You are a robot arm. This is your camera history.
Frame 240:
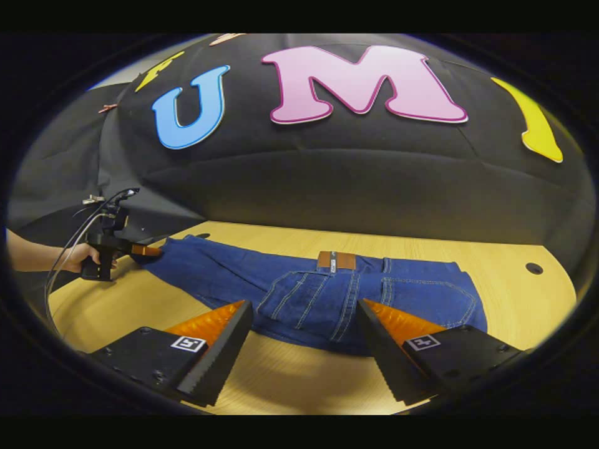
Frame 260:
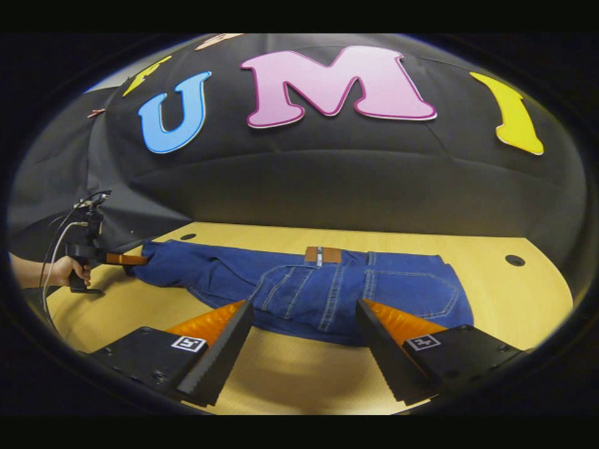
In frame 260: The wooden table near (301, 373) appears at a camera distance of 154 millimetres.
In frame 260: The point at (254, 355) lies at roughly 180 millimetres from the camera.
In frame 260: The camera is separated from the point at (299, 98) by 364 millimetres.
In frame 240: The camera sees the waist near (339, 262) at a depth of 351 millimetres.
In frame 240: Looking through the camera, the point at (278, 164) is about 474 millimetres away.
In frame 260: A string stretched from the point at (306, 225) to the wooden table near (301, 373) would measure 437 millimetres.
